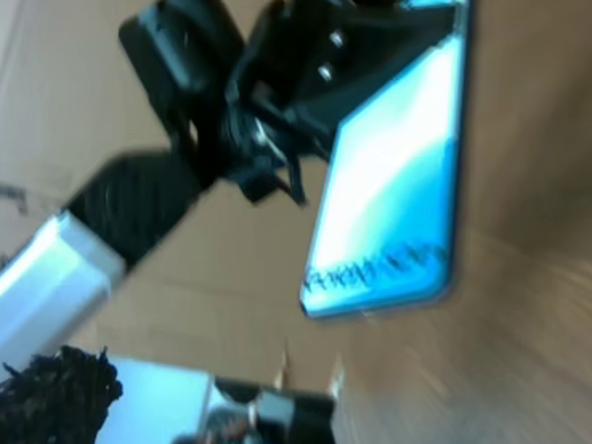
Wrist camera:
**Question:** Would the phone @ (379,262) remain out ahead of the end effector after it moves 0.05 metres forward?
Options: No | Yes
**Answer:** Yes

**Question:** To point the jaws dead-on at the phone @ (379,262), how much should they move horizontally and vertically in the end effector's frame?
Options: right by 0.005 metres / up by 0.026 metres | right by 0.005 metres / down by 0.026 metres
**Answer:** right by 0.005 metres / down by 0.026 metres

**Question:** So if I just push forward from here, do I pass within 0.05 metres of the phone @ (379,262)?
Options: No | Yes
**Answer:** Yes

